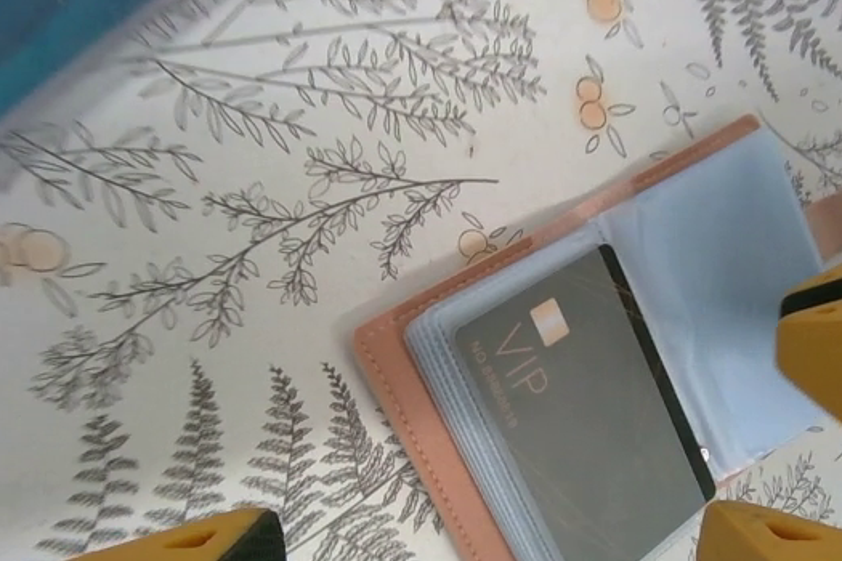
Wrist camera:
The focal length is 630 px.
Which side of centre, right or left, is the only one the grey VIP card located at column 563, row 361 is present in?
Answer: right
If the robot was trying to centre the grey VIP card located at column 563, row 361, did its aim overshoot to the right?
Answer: no
